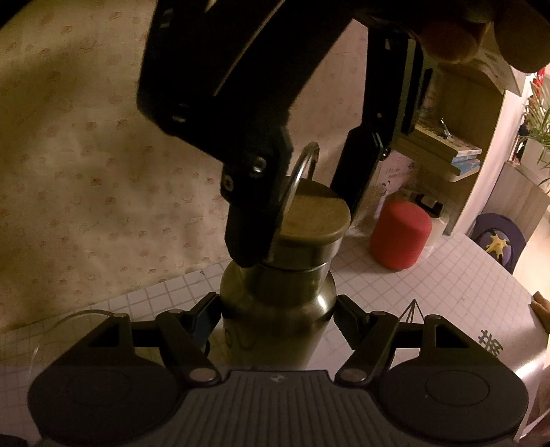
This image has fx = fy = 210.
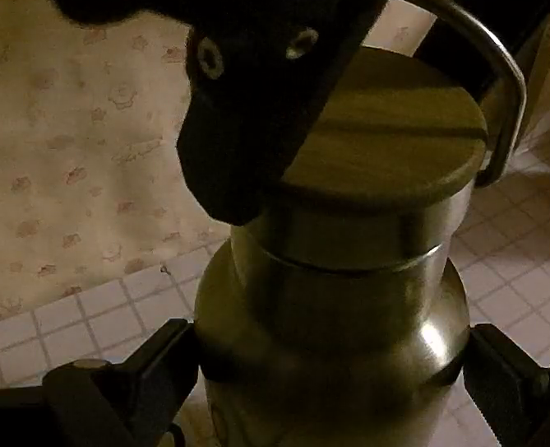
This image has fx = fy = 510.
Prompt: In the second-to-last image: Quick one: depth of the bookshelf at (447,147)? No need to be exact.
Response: 194 mm

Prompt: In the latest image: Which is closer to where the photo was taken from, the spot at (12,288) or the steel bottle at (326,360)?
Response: The steel bottle at (326,360)

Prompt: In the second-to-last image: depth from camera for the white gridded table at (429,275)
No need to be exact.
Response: 296 mm

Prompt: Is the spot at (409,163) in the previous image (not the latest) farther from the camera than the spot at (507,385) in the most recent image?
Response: Yes

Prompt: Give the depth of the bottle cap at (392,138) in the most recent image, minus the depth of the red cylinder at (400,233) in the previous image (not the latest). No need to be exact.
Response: -194 mm

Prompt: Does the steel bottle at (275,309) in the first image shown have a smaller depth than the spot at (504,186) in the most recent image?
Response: Yes

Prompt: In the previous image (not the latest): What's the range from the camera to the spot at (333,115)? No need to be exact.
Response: 204 mm

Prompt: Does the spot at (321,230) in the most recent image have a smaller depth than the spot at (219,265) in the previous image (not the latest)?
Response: Yes

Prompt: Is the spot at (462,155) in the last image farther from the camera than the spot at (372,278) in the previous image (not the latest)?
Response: No

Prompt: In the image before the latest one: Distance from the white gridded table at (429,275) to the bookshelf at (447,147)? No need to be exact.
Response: 220 mm

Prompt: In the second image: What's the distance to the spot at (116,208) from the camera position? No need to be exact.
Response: 237 mm

